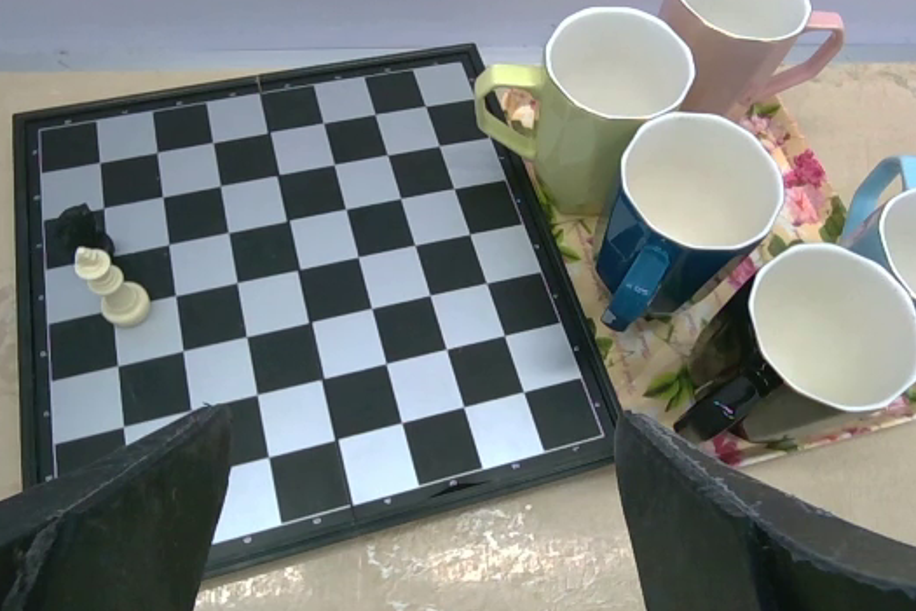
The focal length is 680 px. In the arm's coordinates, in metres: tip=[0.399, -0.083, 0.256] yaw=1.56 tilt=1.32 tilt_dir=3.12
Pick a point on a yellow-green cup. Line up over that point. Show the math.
Yellow-green cup: at (597, 91)
Where the gripper would land: (414, 569)
Offset right in the picture ≈ 0.099 m
Offset up in the picture ≈ 0.255 m
Picture right, in the arm's axes = (cos(yaw), sin(yaw)) = (cos(1.56), sin(1.56)) = (0.011, 1.000)
Picture up, in the arm's axes = (-sin(yaw), cos(yaw)) = (-1.000, 0.011)
Move = offset right * picture right + offset up * picture up = 0.099 * (0.011, 1.000) + 0.255 * (-1.000, 0.011) = (-0.254, 0.102) m
Target = tip + move = (0.399, -0.083) + (-0.254, 0.102) = (0.145, 0.019) m
Distance to move = sqrt((-0.254)^2 + 0.102^2) = 0.274 m
Lined up to begin with (within 0.02 m)? 0.274 >= 0.02, so no
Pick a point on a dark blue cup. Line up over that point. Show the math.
Dark blue cup: at (693, 196)
Where the gripper would land: (414, 569)
Offset right in the picture ≈ 0.145 m
Offset up in the picture ≈ 0.182 m
Picture right, in the arm's axes = (cos(yaw), sin(yaw)) = (cos(1.56), sin(1.56)) = (0.011, 1.000)
Picture up, in the arm's axes = (-sin(yaw), cos(yaw)) = (-1.000, 0.011)
Move = offset right * picture right + offset up * picture up = 0.145 * (0.011, 1.000) + 0.182 * (-1.000, 0.011) = (-0.180, 0.147) m
Target = tip + move = (0.399, -0.083) + (-0.180, 0.147) = (0.219, 0.064) m
Distance to move = sqrt((-0.180)^2 + 0.147^2) = 0.232 m
Lined up to begin with (within 0.02 m)? 0.232 >= 0.02, so no
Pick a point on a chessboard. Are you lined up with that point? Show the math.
Chessboard: at (309, 274)
Where the gripper would land: (414, 569)
Offset right in the picture ≈ -0.068 m
Offset up in the picture ≈ 0.162 m
Picture right, in the arm's axes = (cos(yaw), sin(yaw)) = (cos(1.56), sin(1.56)) = (0.011, 1.000)
Picture up, in the arm's axes = (-sin(yaw), cos(yaw)) = (-1.000, 0.011)
Move = offset right * picture right + offset up * picture up = -0.068 * (0.011, 1.000) + 0.162 * (-1.000, 0.011) = (-0.163, -0.066) m
Target = tip + move = (0.399, -0.083) + (-0.163, -0.066) = (0.236, -0.149) m
Distance to move = sqrt((-0.163)^2 + (-0.066)^2) = 0.176 m
Lined up (within 0.02 m)? 0.176 >= 0.02, so no
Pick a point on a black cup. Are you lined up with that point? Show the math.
Black cup: at (824, 336)
Where the gripper would land: (414, 569)
Offset right in the picture ≈ 0.195 m
Offset up in the picture ≈ 0.096 m
Picture right, in the arm's axes = (cos(yaw), sin(yaw)) = (cos(1.56), sin(1.56)) = (0.011, 1.000)
Picture up, in the arm's axes = (-sin(yaw), cos(yaw)) = (-1.000, 0.011)
Move = offset right * picture right + offset up * picture up = 0.195 * (0.011, 1.000) + 0.096 * (-1.000, 0.011) = (-0.094, 0.196) m
Target = tip + move = (0.399, -0.083) + (-0.094, 0.196) = (0.305, 0.113) m
Distance to move = sqrt((-0.094)^2 + 0.196^2) = 0.217 m
Lined up (within 0.02 m)? 0.217 >= 0.02, so no
